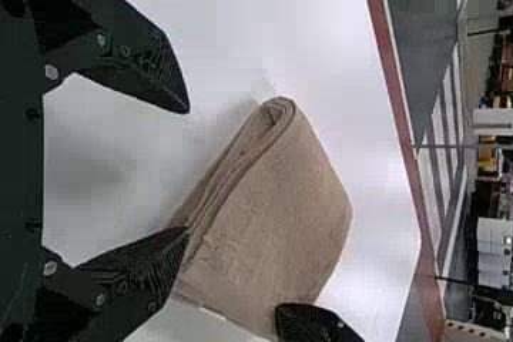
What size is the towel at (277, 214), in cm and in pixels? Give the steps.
Actual size ≈ 18.3 cm
Opposite edges: (206, 308), (324, 152)
Size in the image = sqrt((324 - 206)^2 + (308 - 152)^2) = 196 px
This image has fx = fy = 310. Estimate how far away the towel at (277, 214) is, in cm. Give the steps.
Depth = focal length * actual size / size in the image = 310 * 18.3 / 196 = 28.9 cm
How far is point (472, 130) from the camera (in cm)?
712.7
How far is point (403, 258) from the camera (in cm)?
75.7
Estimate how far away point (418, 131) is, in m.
3.773
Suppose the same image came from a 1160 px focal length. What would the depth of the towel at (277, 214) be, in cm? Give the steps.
Depth = focal length * actual size / size in the image = 1160 * 18.3 / 196 = 108.3 cm
